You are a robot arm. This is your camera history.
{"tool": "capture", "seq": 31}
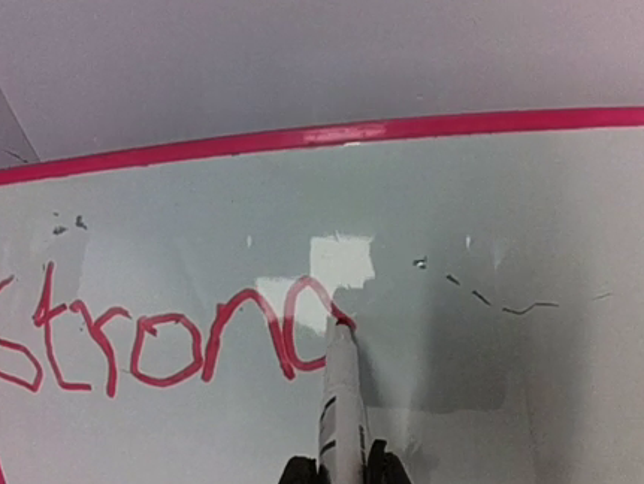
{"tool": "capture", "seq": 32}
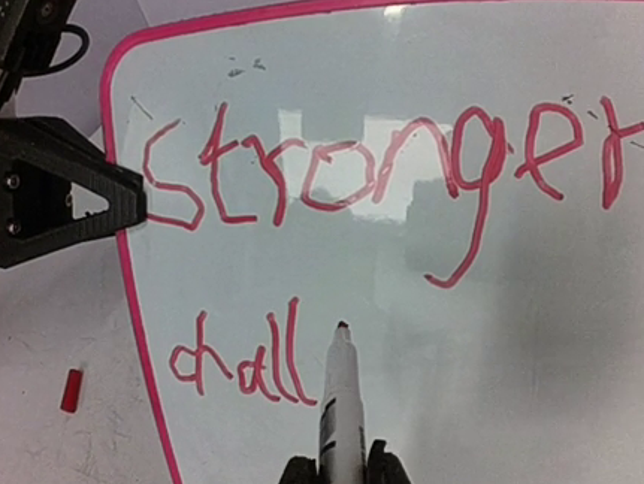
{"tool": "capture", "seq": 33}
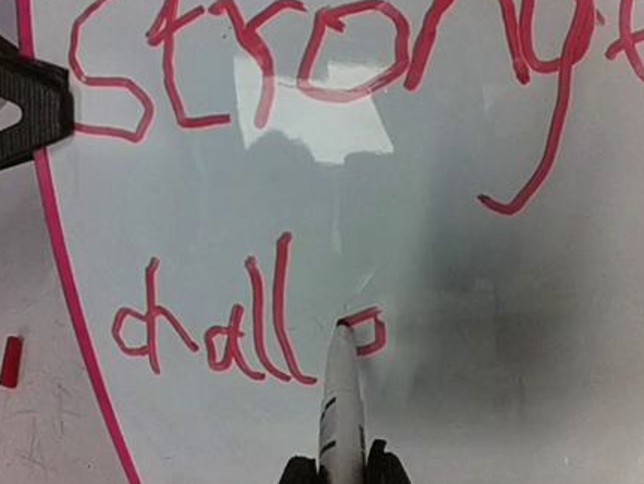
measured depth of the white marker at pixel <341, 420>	4.3 in
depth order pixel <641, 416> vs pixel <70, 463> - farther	pixel <70, 463>
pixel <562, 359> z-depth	5.4 in
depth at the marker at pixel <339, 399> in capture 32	4.7 in
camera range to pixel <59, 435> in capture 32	15.4 in
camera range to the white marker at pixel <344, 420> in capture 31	4.0 in
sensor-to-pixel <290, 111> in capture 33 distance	5.0 in
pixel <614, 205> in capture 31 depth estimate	5.2 in
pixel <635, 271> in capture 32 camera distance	6.3 in
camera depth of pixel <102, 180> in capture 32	8.0 in
